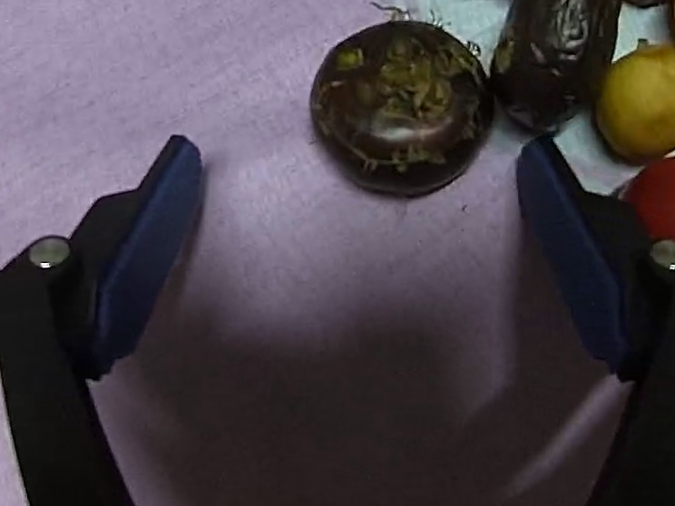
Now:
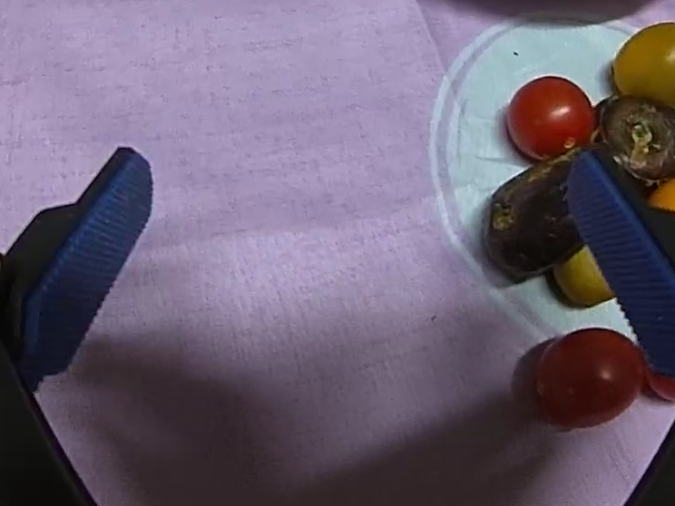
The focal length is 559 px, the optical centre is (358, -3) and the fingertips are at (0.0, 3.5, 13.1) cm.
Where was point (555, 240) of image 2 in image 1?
[579, 68]
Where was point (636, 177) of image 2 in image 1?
out of view
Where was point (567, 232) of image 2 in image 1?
[592, 56]
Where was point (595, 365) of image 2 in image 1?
out of view
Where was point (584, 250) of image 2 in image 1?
[620, 72]
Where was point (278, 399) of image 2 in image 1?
[306, 357]
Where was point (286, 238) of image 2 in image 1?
[258, 166]
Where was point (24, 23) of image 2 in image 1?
out of view
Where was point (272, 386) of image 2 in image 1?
[295, 345]
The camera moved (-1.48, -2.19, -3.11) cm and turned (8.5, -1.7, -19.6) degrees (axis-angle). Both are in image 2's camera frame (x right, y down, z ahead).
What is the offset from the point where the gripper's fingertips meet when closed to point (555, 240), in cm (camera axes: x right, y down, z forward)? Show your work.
Match in image 1: (579, 68)
Lens distortion: too large to triangulate
Estimated depth: about 13.3 cm
Right of the camera: about 5.3 cm
Down from the camera: about 6.5 cm
Offset = (right, down, depth) - fingertips = (5.3, 6.5, 13.3) - (0.0, 3.5, 13.1) = (5.3, 3.0, 0.2) cm
Between the fingers? no
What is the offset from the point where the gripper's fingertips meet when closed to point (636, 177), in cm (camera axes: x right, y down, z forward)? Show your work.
Match in image 1: out of view, so can't triangulate
Estimated depth: about 16.5 cm
Right of the camera: about 9.4 cm
Down from the camera: about 6.1 cm
Offset = (right, down, depth) - fingertips = (9.4, 6.1, 16.5) - (0.0, 3.5, 13.1) = (9.4, 2.6, 3.4) cm
Between the fingers? no
